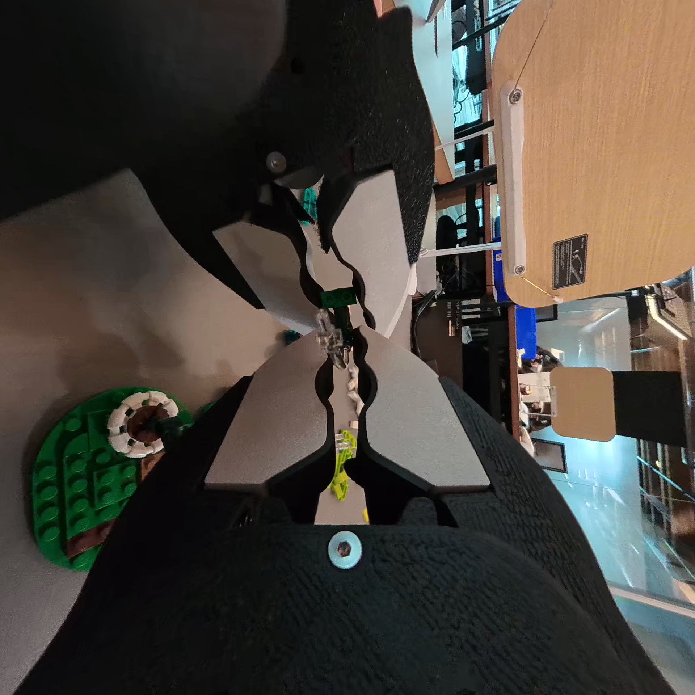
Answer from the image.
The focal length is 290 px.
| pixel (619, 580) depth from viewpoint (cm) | 295.7 |
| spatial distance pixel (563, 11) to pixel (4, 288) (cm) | 47.4 |
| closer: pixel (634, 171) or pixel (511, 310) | pixel (634, 171) |
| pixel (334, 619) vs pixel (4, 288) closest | pixel (334, 619) |
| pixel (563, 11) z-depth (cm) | 27.5 |
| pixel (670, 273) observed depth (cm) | 38.8 |
